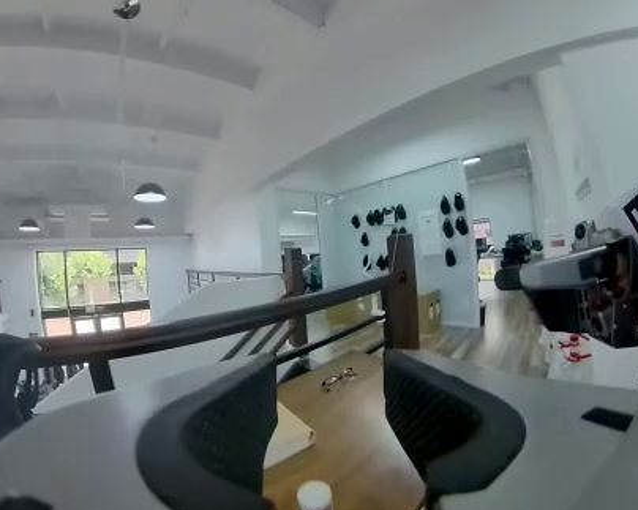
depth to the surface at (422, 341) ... 272 cm.
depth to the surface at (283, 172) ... 264 cm.
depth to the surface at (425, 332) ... 295 cm.
